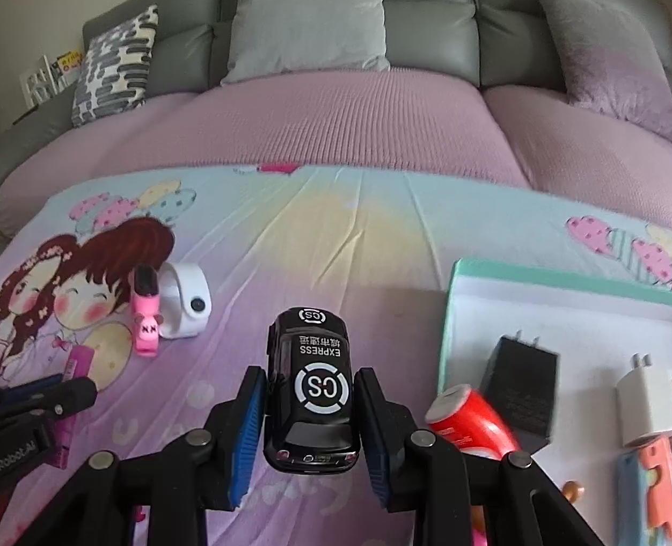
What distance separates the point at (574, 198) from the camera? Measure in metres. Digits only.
0.326
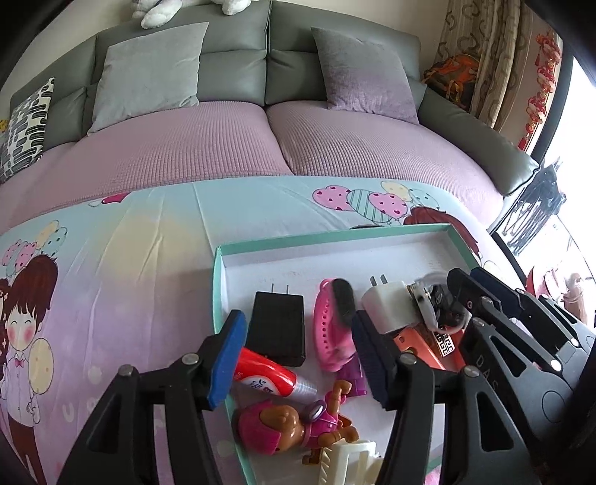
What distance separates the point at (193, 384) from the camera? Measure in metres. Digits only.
0.066
